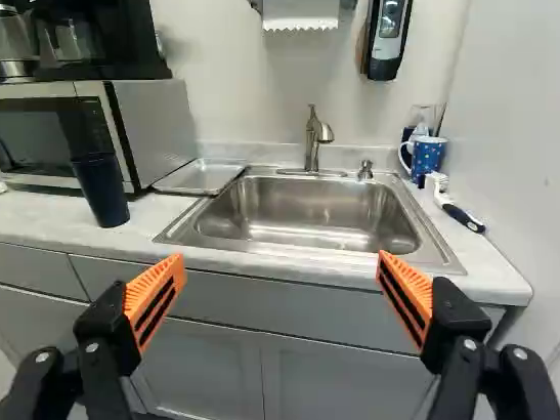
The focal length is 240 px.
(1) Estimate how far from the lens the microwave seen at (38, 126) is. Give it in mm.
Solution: roughly 656 millimetres
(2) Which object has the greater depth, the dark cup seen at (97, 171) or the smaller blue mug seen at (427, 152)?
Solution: the smaller blue mug
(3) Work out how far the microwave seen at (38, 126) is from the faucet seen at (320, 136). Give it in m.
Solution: roughly 0.777 metres
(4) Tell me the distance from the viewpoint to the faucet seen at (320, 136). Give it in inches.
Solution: roughly 26.2 inches
